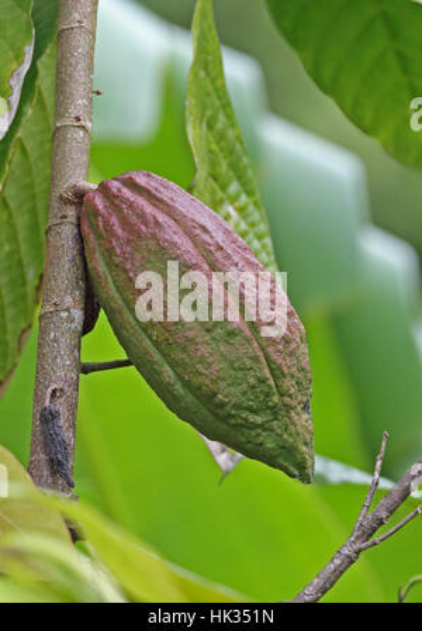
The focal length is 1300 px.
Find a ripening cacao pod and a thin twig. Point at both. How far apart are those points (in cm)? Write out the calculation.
Ripening cacao pod: pixel (206, 350), depth ≈ 61.8 cm
Thin twig: pixel (373, 483), depth ≈ 61.8 cm
Difference across the image ≈ 10.2 cm
Depth difference = 61.8 − 61.8 = 0.0 cm
Straight-line distance = √(difference across the image² + depth difference²) = √(10.2² + 0.0²) = 10.2 cm
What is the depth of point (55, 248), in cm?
65.8
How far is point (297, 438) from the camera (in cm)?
63.5
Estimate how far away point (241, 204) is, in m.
0.809
